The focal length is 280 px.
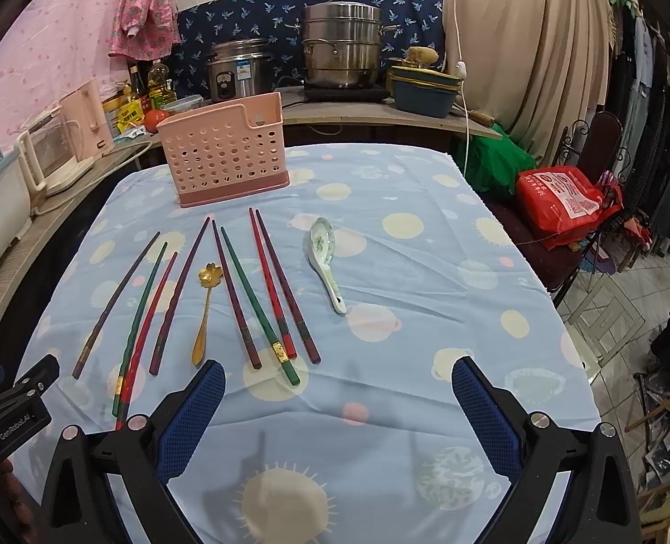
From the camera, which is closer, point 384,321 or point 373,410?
point 373,410

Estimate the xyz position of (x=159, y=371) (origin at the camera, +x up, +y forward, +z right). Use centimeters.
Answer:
(-8.8, 20.6, -15.9)

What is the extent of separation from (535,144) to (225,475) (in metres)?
1.500

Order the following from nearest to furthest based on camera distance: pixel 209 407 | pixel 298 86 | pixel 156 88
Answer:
pixel 209 407 → pixel 156 88 → pixel 298 86

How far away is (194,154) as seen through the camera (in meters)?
0.349

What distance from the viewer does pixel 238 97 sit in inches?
32.67

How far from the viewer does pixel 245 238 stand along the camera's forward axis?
33.3 cm

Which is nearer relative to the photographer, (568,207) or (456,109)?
(568,207)

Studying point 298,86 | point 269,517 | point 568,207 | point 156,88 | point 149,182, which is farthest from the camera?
point 298,86

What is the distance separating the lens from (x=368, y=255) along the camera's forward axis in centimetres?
30.5

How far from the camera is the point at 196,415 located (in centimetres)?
8.0

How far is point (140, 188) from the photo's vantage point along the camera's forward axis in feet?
1.570

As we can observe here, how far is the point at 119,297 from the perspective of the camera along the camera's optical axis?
0.267m

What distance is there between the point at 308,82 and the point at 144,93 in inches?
27.76

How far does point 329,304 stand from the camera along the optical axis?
0.260 m

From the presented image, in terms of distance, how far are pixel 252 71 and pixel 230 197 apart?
0.720m

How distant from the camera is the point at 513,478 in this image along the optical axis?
50 millimetres

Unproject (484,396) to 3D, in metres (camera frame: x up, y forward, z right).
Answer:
(-0.042, 0.079, 0.051)

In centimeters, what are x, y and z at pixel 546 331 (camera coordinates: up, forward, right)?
(-6.0, 22.8, 22.2)

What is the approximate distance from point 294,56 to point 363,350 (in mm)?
1284

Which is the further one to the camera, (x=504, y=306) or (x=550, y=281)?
(x=550, y=281)

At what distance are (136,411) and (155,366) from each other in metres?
0.048

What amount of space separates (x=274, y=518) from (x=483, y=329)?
23.5cm
